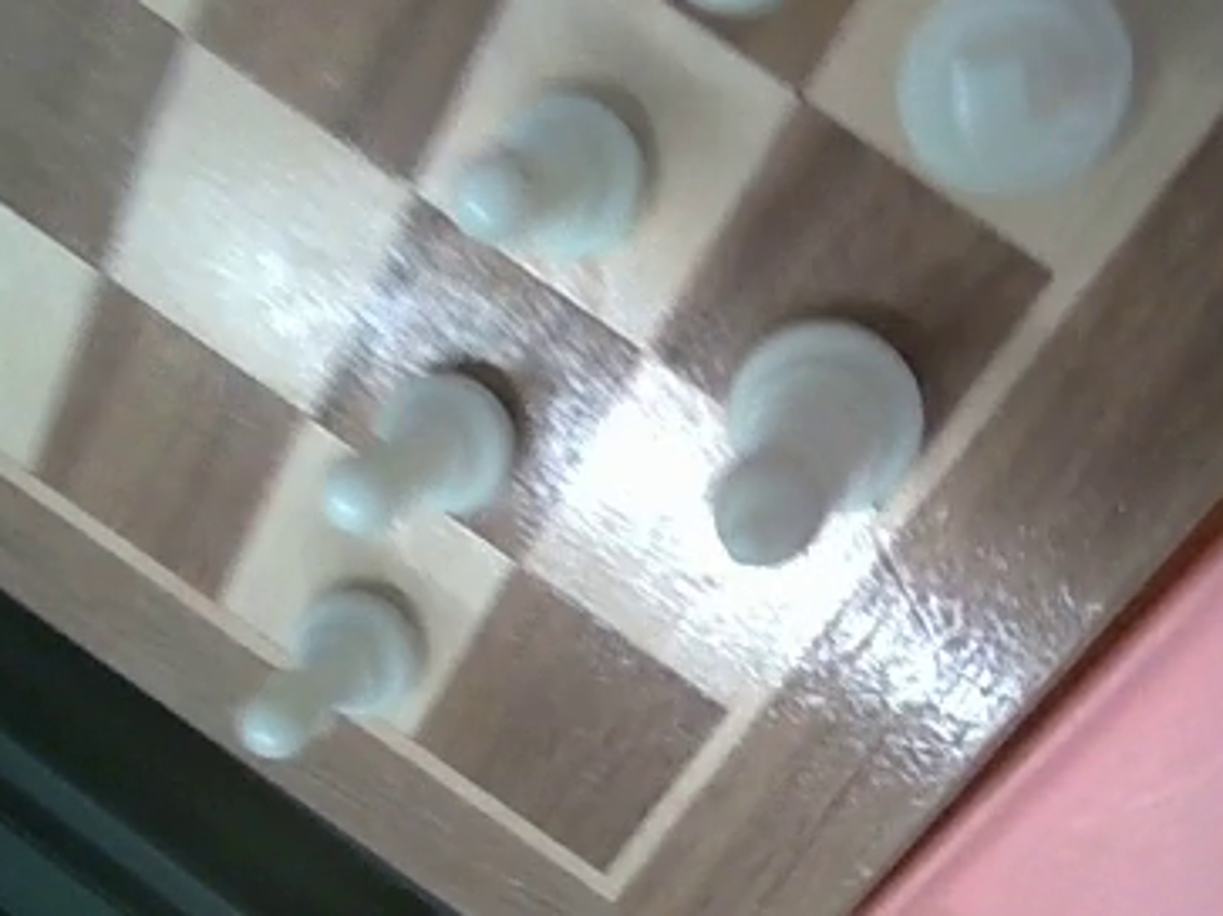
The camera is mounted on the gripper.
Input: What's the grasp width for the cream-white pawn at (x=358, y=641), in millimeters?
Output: 12 mm
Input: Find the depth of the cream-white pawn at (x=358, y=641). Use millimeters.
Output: 156 mm
